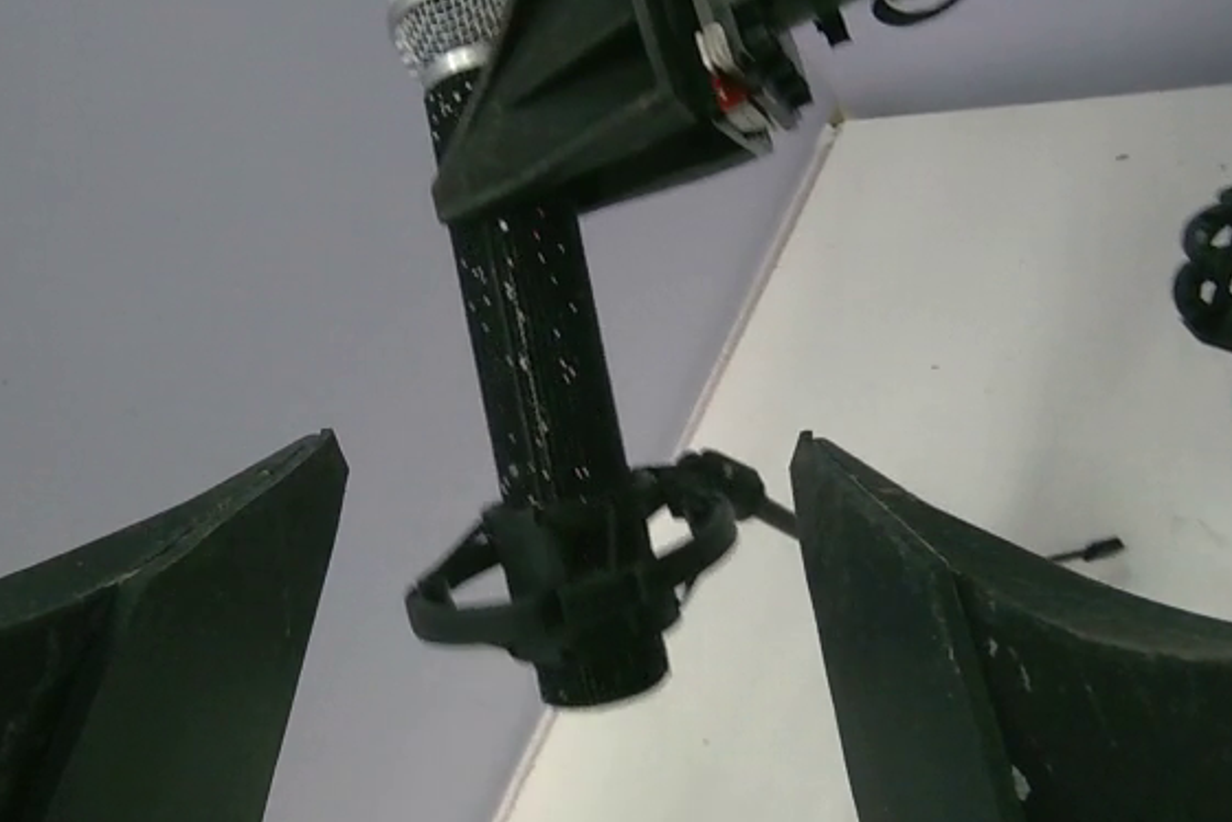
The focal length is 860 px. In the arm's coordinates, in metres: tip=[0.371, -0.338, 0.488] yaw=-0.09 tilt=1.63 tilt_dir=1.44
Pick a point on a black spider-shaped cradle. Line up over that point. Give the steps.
Black spider-shaped cradle: pixel (578, 585)
Where the gripper would land: below the picture
Offset right in the picture: about -0.056 m
Offset up in the picture: about 0.028 m
Picture right, in the arm's axes = (cos(yaw), sin(yaw)) = (cos(-0.09), sin(-0.09)) = (0.996, -0.090)
Picture up, in the arm's axes = (-sin(yaw), cos(yaw)) = (0.090, 0.996)
Move = offset right * picture right + offset up * picture up = -0.056 * (0.996, -0.090) + 0.028 * (0.090, 0.996) = (-0.053, 0.033) m
Target = tip + move = (0.371, -0.338) + (-0.053, 0.033) = (0.318, -0.305) m
Distance to move = sqrt((-0.053)^2 + 0.033^2) = 0.062 m
Lined up before the move (within 0.02 m)? 0.062 >= 0.02, so no
